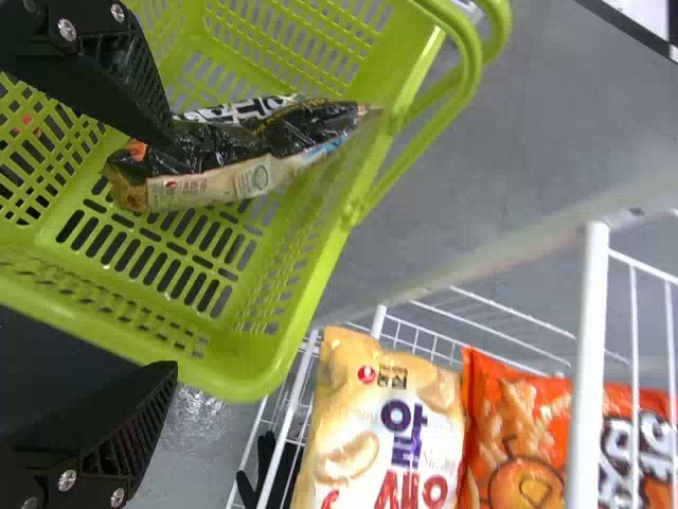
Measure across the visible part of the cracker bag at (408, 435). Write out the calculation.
Physical size ~ 14.1 cm
Edge pixels: (313, 417), (462, 445)
Size in the image = sqrt((462 - 313)**2 + (445 - 417)**2) = 152 px
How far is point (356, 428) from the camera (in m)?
0.35
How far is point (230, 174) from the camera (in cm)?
28.8
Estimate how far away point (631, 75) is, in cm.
192.1
